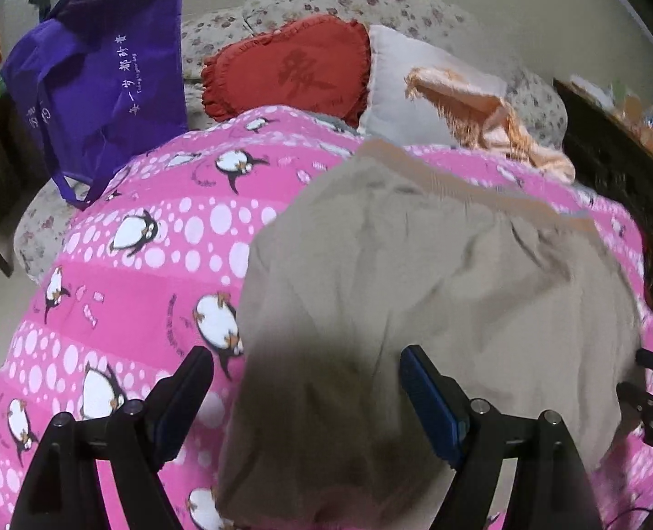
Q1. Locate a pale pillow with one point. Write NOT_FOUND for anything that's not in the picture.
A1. 406,70

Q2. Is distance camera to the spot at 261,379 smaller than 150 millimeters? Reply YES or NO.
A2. YES

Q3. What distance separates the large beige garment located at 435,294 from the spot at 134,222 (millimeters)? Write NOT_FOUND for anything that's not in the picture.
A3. 244

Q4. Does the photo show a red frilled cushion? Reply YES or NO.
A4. YES

